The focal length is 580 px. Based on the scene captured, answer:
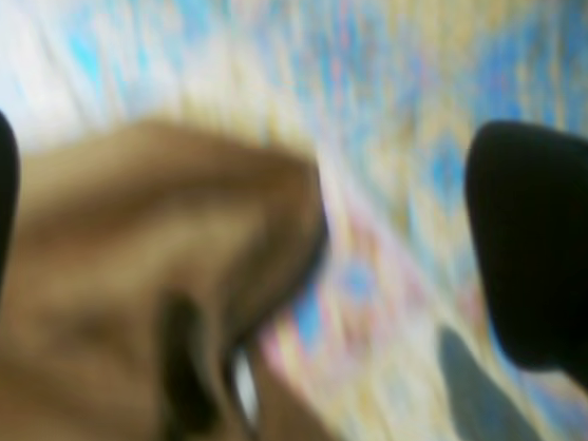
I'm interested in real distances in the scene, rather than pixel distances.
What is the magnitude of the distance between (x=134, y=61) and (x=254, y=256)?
0.138 meters

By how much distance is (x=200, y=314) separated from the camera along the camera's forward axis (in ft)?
0.857

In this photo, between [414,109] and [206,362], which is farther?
[414,109]

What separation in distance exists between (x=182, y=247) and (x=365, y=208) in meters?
0.095

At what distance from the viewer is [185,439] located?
0.798 ft

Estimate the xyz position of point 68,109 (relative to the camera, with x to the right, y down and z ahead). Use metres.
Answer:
(-0.124, -0.061, 0.304)

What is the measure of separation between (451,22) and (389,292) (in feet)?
0.582

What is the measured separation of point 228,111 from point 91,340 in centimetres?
14.0

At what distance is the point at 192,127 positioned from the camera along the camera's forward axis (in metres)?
0.306

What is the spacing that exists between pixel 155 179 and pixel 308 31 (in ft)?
0.439

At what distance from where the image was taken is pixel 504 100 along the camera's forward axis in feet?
1.099

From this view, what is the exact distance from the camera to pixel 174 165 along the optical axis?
0.291m

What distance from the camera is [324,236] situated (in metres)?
0.289

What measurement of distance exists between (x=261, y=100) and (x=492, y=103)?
12.9cm

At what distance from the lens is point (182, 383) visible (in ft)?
0.824

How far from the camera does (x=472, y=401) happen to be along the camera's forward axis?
0.264m

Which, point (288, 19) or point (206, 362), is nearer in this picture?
point (206, 362)

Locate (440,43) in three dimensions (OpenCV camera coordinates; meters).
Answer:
(0.085, -0.105, 0.348)

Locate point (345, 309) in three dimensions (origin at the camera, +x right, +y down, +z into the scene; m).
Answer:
(0.023, 0.041, 0.275)

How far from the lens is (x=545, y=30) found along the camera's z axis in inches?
14.20

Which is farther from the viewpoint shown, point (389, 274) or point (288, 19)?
point (288, 19)
